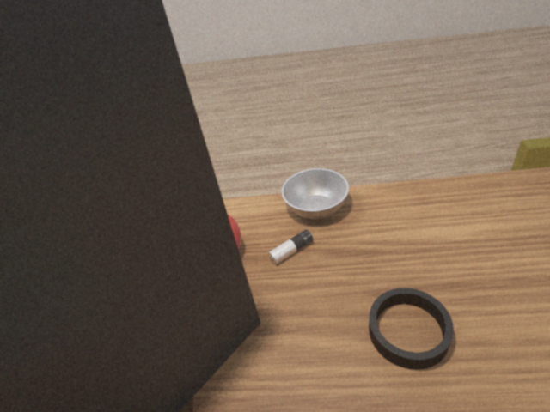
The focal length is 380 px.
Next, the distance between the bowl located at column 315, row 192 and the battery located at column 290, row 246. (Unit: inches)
5.5 inches
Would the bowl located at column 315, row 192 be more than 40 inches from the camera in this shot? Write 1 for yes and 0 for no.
0
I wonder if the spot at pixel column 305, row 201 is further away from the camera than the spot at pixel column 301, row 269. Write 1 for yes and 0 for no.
1
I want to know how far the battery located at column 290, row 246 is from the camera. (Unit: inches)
21.8 inches
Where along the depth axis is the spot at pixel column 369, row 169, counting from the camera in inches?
80.7 inches
